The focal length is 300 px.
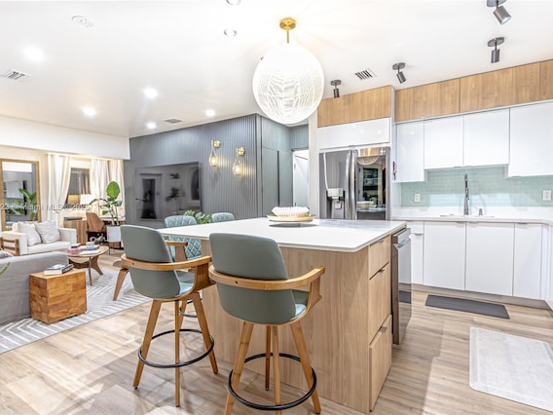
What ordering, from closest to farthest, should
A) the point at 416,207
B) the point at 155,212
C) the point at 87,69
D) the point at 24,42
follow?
the point at 24,42 < the point at 87,69 < the point at 416,207 < the point at 155,212

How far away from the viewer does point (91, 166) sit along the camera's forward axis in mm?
7802

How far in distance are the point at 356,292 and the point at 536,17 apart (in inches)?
102

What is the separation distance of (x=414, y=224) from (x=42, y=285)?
4077 mm

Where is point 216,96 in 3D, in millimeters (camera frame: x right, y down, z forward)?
(-836, -1539, 4113)

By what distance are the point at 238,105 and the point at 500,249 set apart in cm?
386

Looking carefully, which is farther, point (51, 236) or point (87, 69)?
point (51, 236)

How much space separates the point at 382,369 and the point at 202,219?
3.97 meters

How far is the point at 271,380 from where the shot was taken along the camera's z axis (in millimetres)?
1928

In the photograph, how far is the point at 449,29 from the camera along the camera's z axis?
8.06 feet

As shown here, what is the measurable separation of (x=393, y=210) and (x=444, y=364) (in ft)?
6.74

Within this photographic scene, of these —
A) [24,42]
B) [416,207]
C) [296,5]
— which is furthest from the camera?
[416,207]

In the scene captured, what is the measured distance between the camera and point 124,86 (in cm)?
366

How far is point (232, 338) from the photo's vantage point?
211 centimetres

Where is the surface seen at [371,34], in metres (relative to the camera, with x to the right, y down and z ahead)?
(0.81, -1.48, 2.53)

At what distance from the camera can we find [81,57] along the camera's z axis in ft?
9.50

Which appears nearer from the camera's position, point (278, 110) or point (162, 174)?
point (278, 110)

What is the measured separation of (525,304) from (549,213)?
1.07 meters

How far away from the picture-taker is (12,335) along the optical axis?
2.59m

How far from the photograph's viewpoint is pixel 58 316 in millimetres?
2884

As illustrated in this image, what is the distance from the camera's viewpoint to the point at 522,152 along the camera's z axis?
324 cm

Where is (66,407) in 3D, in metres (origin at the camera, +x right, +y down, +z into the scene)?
(-1.20, 1.15, 1.69)

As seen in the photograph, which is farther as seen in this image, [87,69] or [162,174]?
[162,174]
